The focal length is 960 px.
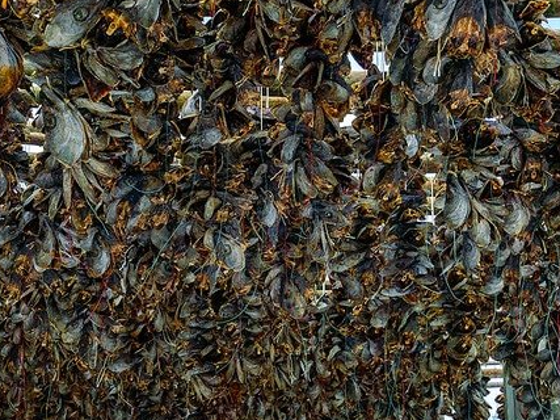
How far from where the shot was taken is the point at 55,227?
151 inches

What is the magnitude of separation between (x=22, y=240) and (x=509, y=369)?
9.78 feet

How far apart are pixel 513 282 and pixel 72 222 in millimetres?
2213

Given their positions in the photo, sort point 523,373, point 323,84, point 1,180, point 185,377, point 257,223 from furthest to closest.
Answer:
1. point 185,377
2. point 523,373
3. point 257,223
4. point 1,180
5. point 323,84

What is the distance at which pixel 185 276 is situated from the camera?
4.73m

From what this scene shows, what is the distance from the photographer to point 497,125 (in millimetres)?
3393

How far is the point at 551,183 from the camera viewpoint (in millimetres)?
3826

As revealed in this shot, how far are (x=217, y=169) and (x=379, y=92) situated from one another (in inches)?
32.7

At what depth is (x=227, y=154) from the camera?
3.49m

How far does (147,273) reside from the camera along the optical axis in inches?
183

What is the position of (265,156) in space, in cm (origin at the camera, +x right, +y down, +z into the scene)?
(-6, -19, 350)

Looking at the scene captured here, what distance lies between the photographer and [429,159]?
3.83 metres

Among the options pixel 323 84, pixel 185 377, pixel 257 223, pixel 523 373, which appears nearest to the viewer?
pixel 323 84

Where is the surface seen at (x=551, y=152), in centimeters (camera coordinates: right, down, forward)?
(97, -20, 366)

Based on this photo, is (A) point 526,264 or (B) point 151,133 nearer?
(B) point 151,133

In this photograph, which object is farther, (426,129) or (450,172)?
(450,172)

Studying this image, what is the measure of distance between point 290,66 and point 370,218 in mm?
1768

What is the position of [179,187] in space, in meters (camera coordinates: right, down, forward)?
(-0.40, -0.09, 3.74)

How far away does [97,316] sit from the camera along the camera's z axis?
5.17 m

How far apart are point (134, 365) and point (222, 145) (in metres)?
3.37

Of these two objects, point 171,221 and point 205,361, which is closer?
point 171,221

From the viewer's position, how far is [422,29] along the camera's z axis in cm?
215

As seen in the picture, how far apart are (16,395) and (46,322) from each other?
217cm
